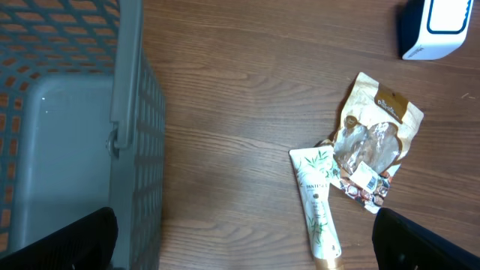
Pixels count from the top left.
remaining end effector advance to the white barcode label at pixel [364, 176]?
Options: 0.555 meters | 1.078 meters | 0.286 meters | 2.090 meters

0.286 meters

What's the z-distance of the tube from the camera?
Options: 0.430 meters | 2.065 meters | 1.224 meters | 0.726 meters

0.430 meters

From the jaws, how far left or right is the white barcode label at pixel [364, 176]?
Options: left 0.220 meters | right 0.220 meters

right 0.220 meters

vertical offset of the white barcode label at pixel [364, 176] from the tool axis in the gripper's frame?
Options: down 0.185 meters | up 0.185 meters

down 0.185 meters

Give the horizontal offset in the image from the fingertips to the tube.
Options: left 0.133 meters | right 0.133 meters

right 0.133 meters

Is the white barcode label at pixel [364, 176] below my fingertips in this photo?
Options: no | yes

no

